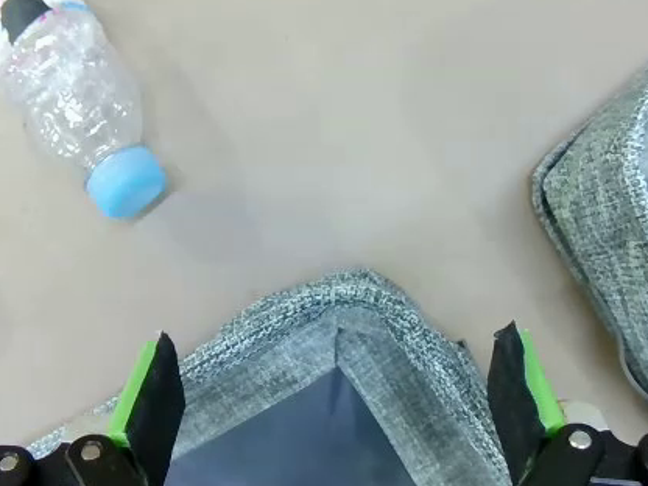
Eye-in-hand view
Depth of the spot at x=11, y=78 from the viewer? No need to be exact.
22 centimeters
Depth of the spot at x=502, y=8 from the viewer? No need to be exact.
24 centimeters
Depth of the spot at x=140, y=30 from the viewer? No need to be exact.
26 centimeters
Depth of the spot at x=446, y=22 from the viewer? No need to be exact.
24 centimeters
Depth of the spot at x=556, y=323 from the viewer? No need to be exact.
23 centimeters
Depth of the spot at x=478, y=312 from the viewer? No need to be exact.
23 centimeters
